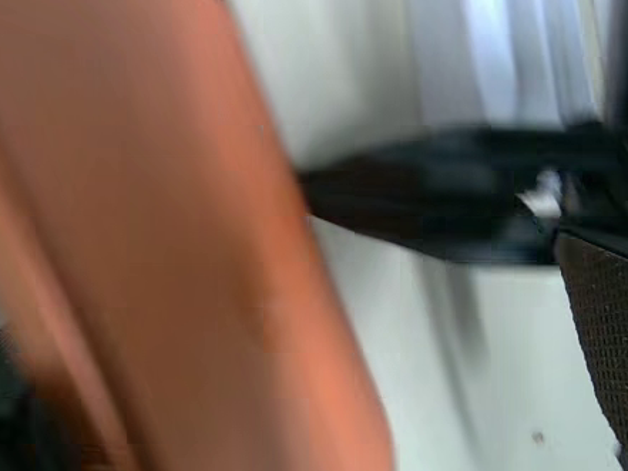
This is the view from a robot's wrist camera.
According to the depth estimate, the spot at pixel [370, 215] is 13 cm from the camera.
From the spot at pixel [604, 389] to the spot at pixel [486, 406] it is 12 cm.
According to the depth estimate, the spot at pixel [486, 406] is 20 cm from the camera.
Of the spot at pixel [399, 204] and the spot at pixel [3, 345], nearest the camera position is the spot at pixel [3, 345].
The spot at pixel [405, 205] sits 13 cm from the camera.
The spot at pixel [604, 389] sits 9 cm from the camera.
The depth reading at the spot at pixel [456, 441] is 19 cm.
